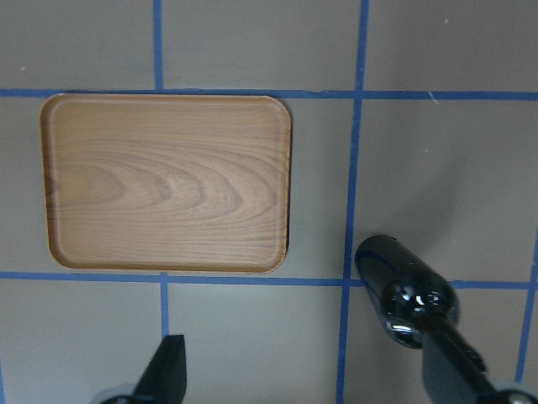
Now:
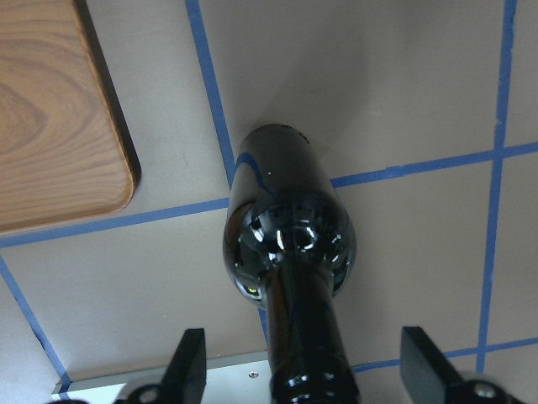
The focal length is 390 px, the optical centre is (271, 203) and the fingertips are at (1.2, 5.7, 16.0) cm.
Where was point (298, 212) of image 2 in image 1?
[429, 287]
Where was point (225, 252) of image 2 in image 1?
[379, 306]
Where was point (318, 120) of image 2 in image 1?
[413, 239]
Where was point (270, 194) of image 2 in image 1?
[406, 275]
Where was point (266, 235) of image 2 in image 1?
[411, 297]
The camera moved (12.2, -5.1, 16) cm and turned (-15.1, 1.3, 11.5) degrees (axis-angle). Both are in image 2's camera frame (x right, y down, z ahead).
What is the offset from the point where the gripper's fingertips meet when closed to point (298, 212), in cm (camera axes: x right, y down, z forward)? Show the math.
Same point in image 1: (429, 287)
Lens distortion: small
Without the rotation = (429, 287) rotated by (15.1, -1.3, -11.5) degrees = (420, 152)
Disparity in x = 420 - 298 = 122 px
Pixels from centre = 420 - 271 = 149 px
Depth = (focal length · move right - pixels from centre · move ahead) / disparity = (390 · 12.2 - 149 · 16) / 122 = (4758 - 2384) / 122 = 2374 / 122 = 19.5 cm
Right of the camera = (x - centre x) · depth / focal length = (298 - 271) · 19.5 / 390 = 1.4 cm
Down from the camera = (y - centre y) · depth / focal length = (212 - 203) · 19.5 / 390 = 0.5 cm
From the fingertips = (right, down, depth) - fingertips = (1.4, 0.5, 19.5) - (1.2, 5.7, 16.0) = (0.2, -5.2, 3.5) cm
Between the fingers? no
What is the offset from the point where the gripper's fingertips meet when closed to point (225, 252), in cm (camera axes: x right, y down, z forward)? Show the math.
Same point in image 1: (379, 306)
Lens distortion: small
Without the rotation = (379, 306) rotated by (15.1, -1.3, -11.5) degrees = (374, 180)
Disparity in x = 374 - 225 = 149 px
Pixels from centre = 374 - 271 = 103 px
Depth = (focal length · move right - pixels from centre · move ahead) / disparity = (390 · 12.2 - 103 · 16) / 149 = (4758 - 1648) / 149 = 3110 / 149 = 20.9 cm
Right of the camera = (x - centre x) · depth / focal length = (225 - 271) · 20.9 / 390 = -2.5 cm
Down from the camera = (y - centre y) · depth / focal length = (252 - 203) · 20.9 / 390 = 2.6 cm
From the fingertips = (right, down, depth) - fingertips = (-2.5, 2.6, 20.9) - (1.2, 5.7, 16.0) = (-3.7, -3.1, 4.9) cm
Between the fingers? no
